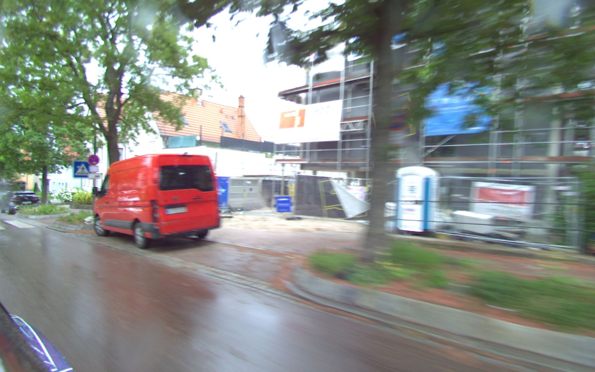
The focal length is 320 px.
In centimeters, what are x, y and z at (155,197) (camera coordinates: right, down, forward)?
(-347, 27, 772)

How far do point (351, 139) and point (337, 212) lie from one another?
15.8 feet

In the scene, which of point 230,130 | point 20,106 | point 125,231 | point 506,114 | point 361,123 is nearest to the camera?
point 506,114

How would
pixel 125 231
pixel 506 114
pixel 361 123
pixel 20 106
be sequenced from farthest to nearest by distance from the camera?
pixel 361 123
pixel 20 106
pixel 125 231
pixel 506 114

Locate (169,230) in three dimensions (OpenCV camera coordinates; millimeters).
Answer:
(-3176, 1081, 7859)

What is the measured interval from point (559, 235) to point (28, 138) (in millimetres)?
25246

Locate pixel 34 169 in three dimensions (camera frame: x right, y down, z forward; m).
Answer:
(-17.18, -1.07, 20.59)

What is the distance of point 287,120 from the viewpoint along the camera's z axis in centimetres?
1840

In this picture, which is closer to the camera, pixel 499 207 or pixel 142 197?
pixel 142 197

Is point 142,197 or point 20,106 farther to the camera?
point 20,106

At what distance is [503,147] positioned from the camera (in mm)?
12350

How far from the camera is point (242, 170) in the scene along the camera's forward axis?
24916 millimetres

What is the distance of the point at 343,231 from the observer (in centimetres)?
1124

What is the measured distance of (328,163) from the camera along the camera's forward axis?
17.2 m

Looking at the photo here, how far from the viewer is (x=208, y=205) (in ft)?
28.7

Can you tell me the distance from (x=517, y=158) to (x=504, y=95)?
16.1 feet

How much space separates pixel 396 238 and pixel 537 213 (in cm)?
393

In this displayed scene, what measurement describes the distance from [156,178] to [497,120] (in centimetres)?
814

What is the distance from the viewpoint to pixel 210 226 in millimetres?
8701

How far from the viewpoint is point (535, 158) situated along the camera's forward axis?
10.9 m

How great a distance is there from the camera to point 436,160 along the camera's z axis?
42.9 ft

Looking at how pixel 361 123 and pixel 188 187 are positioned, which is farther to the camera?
pixel 361 123

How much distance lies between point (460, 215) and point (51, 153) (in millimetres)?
22227
